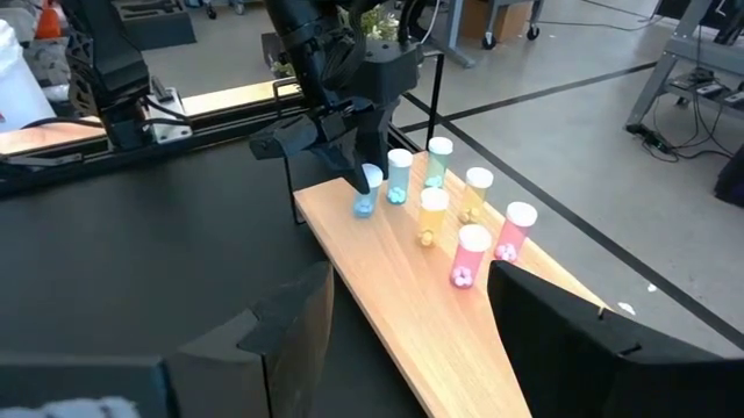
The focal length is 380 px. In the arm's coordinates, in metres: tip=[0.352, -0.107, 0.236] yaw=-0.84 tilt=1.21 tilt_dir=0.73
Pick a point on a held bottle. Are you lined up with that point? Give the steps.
Held bottle: pixel (365, 206)
Going straight down, the gripper lands: below the image
Error right in the image ≈ -0.019 m
Error up in the image ≈ 0.238 m
Image right, in the arm's axes = (cos(yaw), sin(yaw)) = (cos(-0.84), sin(-0.84)) = (0.667, -0.745)
Image up, in the arm's axes = (-sin(yaw), cos(yaw)) = (0.745, 0.667)
Move = error right × image right + error up × image up = -0.019 × (0.667, -0.745) + 0.238 × (0.745, 0.667) = (0.165, 0.173) m
New position = tip + move = (0.352, -0.107) + (0.165, 0.173) = (0.517, 0.066) m
Distance to move = √(0.165² + 0.173²) = 0.239 m
Lined up (within 0.02 m)? 0.239 ≥ 0.02, so no
